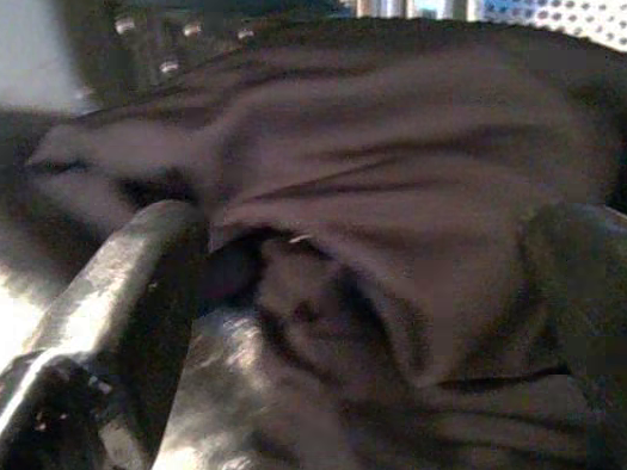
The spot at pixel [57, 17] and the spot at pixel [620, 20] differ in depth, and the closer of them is the spot at pixel [57, 17].
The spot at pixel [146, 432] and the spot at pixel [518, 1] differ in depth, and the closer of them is the spot at pixel [146, 432].
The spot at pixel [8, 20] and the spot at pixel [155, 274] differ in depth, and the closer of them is the spot at pixel [155, 274].
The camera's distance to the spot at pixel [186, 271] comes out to 3.1 in.
